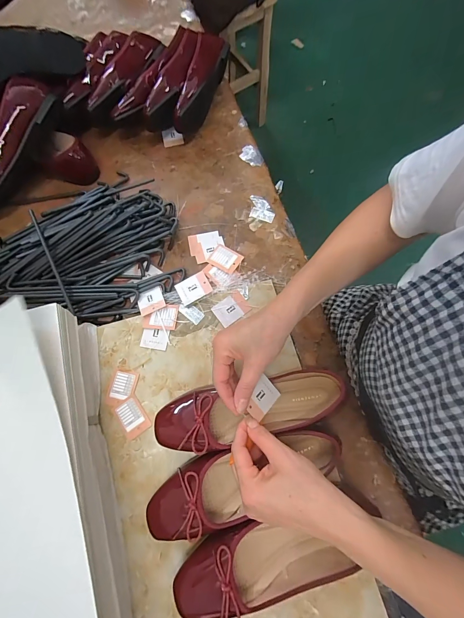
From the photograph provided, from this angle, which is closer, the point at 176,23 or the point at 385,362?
the point at 385,362

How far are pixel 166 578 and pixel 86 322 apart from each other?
1.125 feet

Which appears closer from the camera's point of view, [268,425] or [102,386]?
[268,425]

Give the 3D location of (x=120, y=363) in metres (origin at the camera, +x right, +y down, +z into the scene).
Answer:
(-0.161, 0.079, 0.417)

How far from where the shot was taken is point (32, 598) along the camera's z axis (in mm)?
399

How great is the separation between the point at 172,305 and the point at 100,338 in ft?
0.385

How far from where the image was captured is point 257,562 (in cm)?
34.0

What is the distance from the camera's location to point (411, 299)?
0.245 meters

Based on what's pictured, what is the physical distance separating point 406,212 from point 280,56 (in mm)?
1640

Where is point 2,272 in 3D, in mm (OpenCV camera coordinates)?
(-365, -58, 458)

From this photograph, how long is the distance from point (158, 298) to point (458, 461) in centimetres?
38.4

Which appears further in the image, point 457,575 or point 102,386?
point 102,386

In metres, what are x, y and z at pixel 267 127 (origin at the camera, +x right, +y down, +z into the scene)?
(0.176, -0.896, 1.424)

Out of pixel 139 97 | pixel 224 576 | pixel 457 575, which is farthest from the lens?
pixel 139 97

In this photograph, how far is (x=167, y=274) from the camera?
1.503 ft

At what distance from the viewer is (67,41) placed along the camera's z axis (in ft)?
1.603

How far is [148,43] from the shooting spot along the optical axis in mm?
569

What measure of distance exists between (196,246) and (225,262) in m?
0.057

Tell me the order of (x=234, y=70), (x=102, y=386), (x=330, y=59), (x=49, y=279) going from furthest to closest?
1. (x=330, y=59)
2. (x=234, y=70)
3. (x=49, y=279)
4. (x=102, y=386)

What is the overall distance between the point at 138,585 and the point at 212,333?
315 mm

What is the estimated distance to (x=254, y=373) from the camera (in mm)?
315

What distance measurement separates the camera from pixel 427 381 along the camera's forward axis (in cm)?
24.3

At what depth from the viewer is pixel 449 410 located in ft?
0.730
